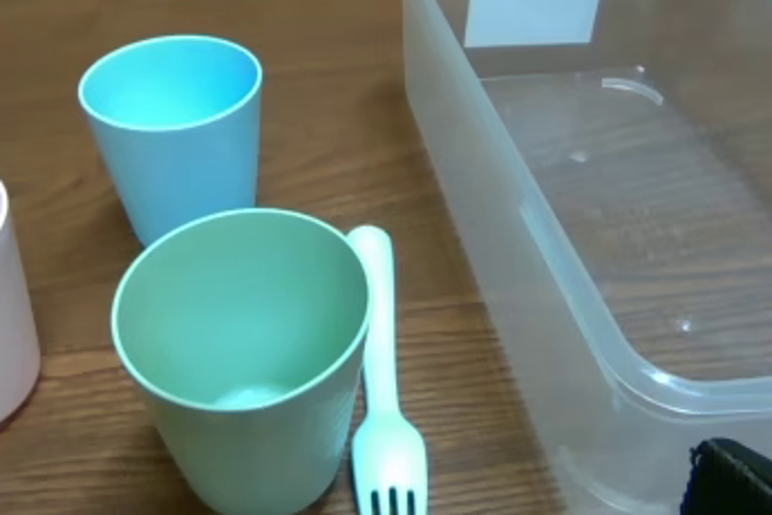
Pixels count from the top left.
Operator: Is the container located at column 714, row 312 located at the right of the gripper, in this picture?
Robot: Yes
Operator: how far do the fingers have to go forward to get to the container located at column 714, row 312
Robot: 7.5 inches
